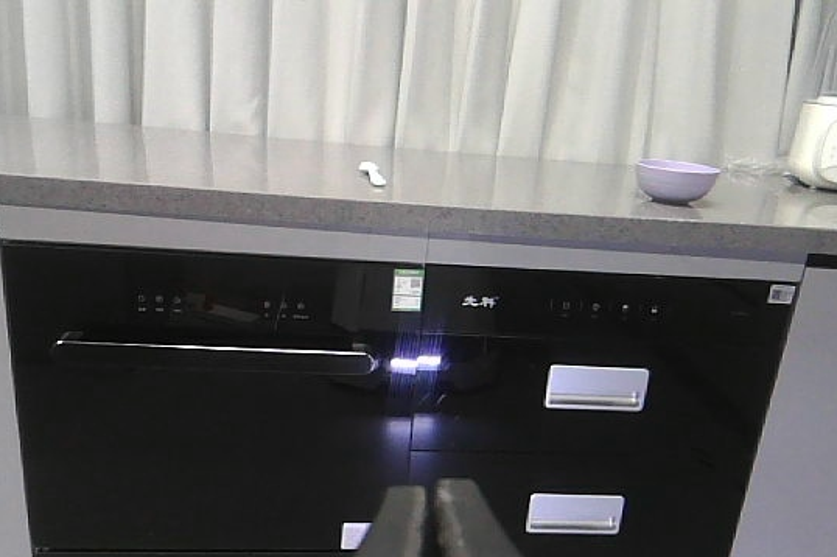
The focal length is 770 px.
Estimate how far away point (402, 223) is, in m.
1.080
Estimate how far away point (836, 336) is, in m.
1.227
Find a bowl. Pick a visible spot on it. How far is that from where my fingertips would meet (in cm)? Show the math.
Where the fingertips would meet: pixel (426, 532), depth ≈ 12.0 cm
Bowl: pixel (679, 182), depth ≈ 119.7 cm
Ahead = object depth − fingertip depth = 119.7 − 12.0 = 107.7 cm
Right of the fingertips ≈ 39.2 cm
Down from the fingertips ≈ -27.4 cm
Total distance = √(ahead² + right² + down²) = √(107.7² + 39.2² + (-27.4)²) = 117.8 cm
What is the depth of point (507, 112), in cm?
165.4
